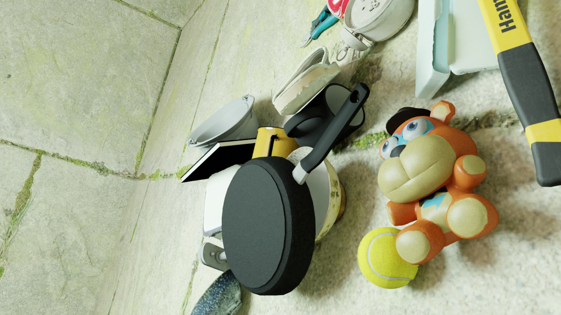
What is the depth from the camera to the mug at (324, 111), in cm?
60.8
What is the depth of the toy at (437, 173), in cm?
41.1
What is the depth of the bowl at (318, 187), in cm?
58.7
